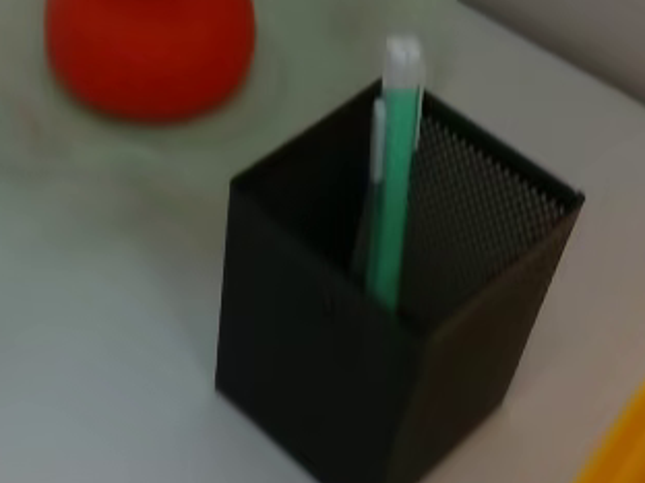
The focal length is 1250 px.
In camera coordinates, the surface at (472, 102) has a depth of 0.540 meters.
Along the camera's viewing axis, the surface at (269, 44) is 0.543 meters out.
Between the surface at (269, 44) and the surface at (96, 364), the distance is 0.176 meters.
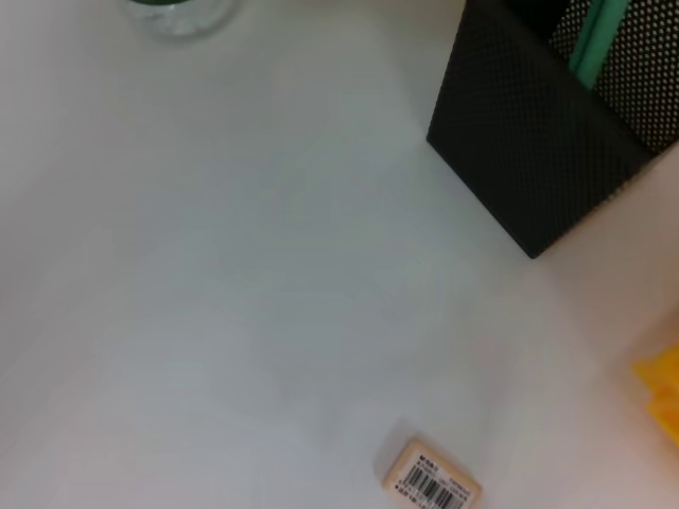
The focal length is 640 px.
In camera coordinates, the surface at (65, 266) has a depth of 0.271 meters.
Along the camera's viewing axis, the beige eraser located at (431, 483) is 0.239 meters out.
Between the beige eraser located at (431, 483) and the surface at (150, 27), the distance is 0.229 meters.
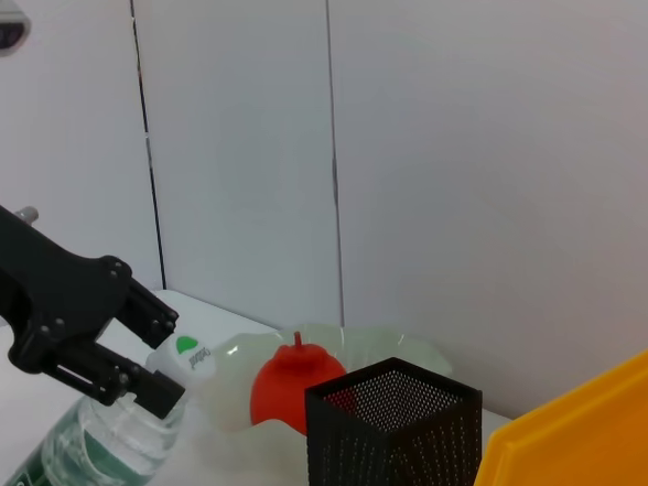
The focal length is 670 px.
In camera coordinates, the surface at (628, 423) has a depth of 0.352 meters.
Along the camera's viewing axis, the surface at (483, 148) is 0.544 meters out.
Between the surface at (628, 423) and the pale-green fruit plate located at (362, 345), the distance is 0.306 meters.
